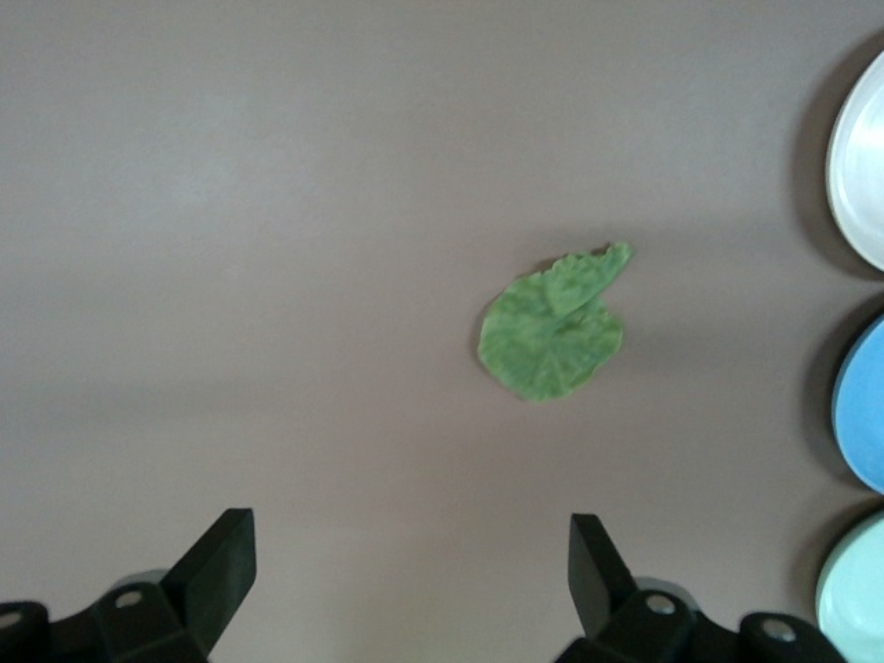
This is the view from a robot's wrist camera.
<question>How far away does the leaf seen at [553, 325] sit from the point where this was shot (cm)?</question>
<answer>43</answer>
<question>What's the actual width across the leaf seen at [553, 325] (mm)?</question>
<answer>99</answer>
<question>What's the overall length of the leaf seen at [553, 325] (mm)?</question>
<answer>148</answer>
